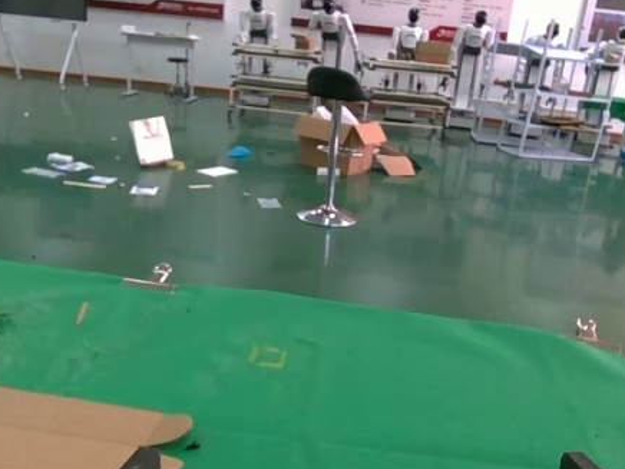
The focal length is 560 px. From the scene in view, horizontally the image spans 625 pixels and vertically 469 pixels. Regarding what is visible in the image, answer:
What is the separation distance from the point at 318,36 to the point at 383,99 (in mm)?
853

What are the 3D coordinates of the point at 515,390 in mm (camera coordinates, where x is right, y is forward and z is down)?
(224, 616, 172)

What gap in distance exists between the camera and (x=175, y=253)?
2672mm

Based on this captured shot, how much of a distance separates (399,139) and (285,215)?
2.280m

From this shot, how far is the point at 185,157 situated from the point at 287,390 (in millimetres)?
3741

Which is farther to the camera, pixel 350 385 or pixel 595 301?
pixel 595 301

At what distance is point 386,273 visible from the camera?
8.755ft

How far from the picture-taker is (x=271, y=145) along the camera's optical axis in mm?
4652

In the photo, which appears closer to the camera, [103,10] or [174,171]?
[174,171]

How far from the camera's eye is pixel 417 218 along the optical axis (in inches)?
133.85

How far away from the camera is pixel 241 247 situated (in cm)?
279.8

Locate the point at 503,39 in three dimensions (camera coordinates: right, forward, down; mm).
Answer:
(1917, 5523, -1955)

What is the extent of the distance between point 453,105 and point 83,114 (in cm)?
353.4

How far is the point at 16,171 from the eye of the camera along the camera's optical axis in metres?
3.516

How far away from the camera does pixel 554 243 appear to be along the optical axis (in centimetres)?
316.6

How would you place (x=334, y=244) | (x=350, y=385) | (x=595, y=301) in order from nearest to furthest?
1. (x=350, y=385)
2. (x=595, y=301)
3. (x=334, y=244)

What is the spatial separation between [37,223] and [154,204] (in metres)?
0.641

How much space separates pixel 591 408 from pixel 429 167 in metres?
3.992

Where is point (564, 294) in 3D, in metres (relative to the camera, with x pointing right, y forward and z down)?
(1.164, 2.565, 0.278)

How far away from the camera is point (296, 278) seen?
8.297 feet

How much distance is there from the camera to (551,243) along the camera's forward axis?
10.363 ft

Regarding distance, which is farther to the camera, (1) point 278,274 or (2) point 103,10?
(2) point 103,10

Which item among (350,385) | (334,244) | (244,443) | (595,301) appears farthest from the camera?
(334,244)
